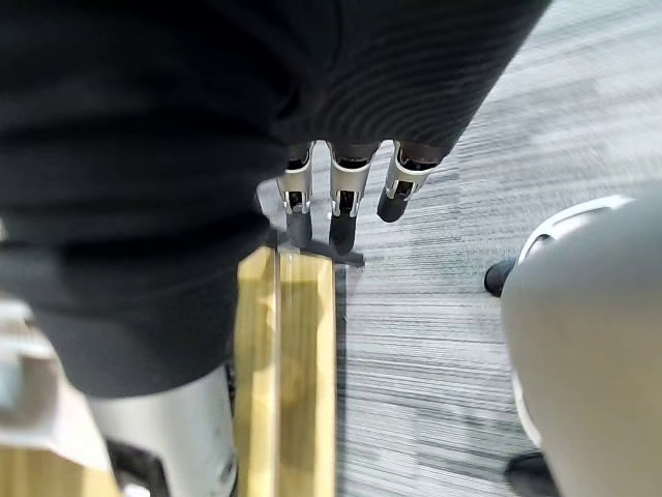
farther from lens, the point at (454, 121) or the point at (224, 269) ... the point at (454, 121)
depth gap the point at (569, 240) vs the point at (224, 186) ... 11.2 cm
distance from the point at (224, 269) to the point at (246, 199) ... 1.3 cm
camera-nearest of the point at (246, 199) and the point at (162, 48) ... the point at (162, 48)
